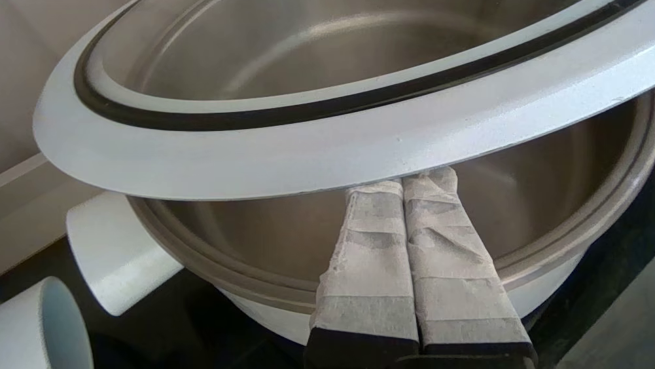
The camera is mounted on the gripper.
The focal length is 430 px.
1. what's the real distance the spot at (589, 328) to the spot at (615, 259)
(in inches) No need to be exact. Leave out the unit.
2
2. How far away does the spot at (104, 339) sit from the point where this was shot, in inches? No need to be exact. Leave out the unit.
12
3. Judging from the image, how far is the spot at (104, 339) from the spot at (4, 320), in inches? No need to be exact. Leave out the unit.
4
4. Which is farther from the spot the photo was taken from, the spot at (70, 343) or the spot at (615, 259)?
spot at (615, 259)
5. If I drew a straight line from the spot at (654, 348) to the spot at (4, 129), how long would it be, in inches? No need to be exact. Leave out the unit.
20
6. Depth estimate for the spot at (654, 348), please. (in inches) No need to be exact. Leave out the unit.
9
